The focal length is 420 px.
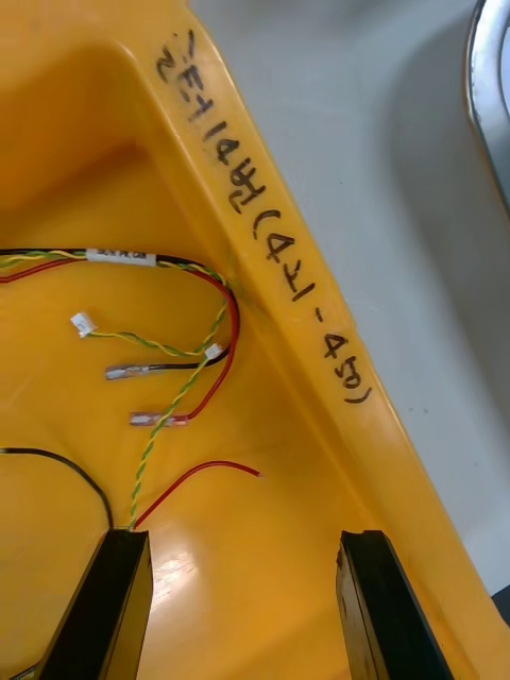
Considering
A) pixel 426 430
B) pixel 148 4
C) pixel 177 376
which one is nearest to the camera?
pixel 148 4

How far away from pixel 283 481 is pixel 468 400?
0.302 feet

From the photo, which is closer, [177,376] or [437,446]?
[177,376]

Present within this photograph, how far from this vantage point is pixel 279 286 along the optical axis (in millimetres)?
94

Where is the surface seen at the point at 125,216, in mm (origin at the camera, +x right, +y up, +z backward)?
(-42, 43, -147)

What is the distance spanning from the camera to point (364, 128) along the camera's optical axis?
0.154 meters

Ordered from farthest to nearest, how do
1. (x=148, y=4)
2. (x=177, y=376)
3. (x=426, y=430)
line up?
(x=426, y=430), (x=177, y=376), (x=148, y=4)

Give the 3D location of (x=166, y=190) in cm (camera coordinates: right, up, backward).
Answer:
(-2.8, 5.2, -14.7)

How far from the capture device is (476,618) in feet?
0.431

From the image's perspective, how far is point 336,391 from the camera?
4.07 inches

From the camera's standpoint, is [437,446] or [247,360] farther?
[437,446]

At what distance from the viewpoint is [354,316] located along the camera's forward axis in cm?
17.1

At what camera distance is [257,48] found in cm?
14.2

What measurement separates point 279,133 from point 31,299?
0.350ft

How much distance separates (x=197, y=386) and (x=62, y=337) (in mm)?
53

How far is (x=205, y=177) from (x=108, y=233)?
0.239ft

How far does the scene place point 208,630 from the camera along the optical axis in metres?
0.199

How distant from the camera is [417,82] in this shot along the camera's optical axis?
15.4 centimetres

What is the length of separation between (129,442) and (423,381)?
12.8 centimetres

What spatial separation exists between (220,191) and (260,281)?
21 millimetres

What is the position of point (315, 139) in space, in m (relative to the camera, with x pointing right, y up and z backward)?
(0.025, 0.073, -0.152)

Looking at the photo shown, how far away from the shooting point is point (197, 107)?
0.083 metres

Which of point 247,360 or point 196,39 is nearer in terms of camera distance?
point 196,39
